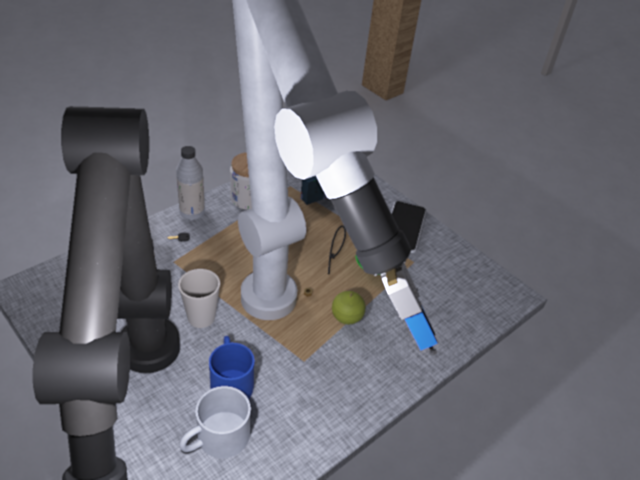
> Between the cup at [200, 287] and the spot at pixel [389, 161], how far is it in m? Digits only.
2.0
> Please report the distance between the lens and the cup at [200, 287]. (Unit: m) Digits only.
1.2
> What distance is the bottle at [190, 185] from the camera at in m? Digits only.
1.4
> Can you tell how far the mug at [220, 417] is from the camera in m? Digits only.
1.1
